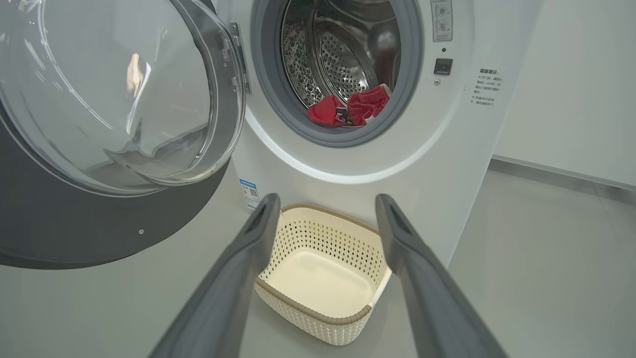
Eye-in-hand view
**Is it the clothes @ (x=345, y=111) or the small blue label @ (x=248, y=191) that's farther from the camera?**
The small blue label

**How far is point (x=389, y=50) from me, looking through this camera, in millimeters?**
626 mm

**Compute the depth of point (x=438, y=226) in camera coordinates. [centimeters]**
43.1 cm

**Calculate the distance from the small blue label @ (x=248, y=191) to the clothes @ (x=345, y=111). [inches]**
13.7 in

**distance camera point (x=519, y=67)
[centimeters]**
27.0 cm

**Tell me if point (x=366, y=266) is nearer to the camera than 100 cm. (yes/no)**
Yes

